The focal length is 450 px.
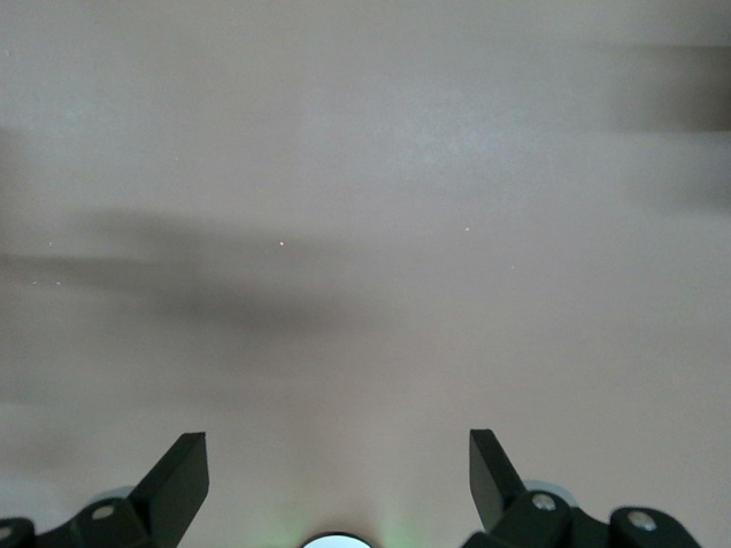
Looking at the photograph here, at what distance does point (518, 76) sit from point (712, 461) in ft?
2.075

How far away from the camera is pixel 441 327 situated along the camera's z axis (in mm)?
621

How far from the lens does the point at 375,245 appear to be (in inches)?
23.55

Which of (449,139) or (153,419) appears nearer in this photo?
(449,139)

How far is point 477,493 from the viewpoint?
0.446 ft

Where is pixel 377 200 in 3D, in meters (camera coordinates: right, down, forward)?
(0.016, -0.097, 0.586)

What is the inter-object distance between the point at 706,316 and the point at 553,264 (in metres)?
0.233

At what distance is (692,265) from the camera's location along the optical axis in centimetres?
59.7

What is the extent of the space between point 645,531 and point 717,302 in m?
0.672

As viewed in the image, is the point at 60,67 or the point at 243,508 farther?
the point at 243,508

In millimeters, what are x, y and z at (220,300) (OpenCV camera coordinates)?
(-202, 37, 617)

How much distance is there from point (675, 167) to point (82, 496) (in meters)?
0.982

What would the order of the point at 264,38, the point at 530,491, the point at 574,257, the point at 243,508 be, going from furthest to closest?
the point at 243,508, the point at 574,257, the point at 264,38, the point at 530,491

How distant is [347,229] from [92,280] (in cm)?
36.2

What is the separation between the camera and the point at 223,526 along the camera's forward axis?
697mm

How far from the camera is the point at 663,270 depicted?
1.965 feet

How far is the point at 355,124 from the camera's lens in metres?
0.566

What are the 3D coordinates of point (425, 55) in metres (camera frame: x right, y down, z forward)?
(0.075, -0.270, 0.547)

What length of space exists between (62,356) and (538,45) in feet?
2.527

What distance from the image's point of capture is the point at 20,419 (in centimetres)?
66.1

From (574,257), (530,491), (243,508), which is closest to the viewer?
(530,491)

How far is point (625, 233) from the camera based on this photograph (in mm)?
589

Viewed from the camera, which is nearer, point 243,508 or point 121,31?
point 121,31
